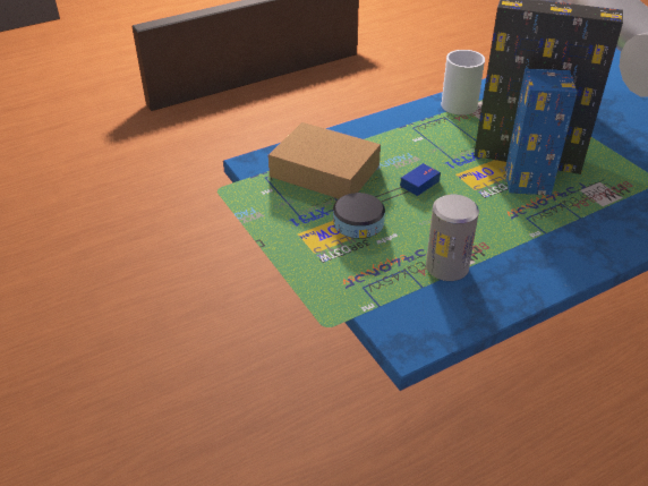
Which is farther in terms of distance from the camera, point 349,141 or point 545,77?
point 349,141

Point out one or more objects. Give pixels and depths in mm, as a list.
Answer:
- box [324, 161]: 1274 mm
- can [358, 215]: 1182 mm
- mug [462, 82]: 1430 mm

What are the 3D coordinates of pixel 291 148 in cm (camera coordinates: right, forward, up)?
(-5.7, 130.3, 16.7)

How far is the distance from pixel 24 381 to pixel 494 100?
48.78 inches

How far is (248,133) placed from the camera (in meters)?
2.531

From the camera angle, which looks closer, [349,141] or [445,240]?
[445,240]

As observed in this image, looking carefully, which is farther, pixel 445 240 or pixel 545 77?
pixel 545 77

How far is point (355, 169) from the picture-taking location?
125.6cm

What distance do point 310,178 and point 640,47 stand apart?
606 millimetres

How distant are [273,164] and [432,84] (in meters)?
1.633

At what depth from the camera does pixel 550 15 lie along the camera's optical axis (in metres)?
1.160

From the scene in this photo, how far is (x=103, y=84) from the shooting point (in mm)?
2789

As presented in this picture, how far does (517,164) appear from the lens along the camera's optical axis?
4.078 feet

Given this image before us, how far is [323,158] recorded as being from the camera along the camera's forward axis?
1281 mm

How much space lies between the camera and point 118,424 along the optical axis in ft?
5.377

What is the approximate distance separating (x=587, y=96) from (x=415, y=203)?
33.5 centimetres

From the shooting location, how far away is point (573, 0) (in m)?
1.345

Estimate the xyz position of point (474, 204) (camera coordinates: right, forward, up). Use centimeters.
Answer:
(21.7, 106.3, 5.6)
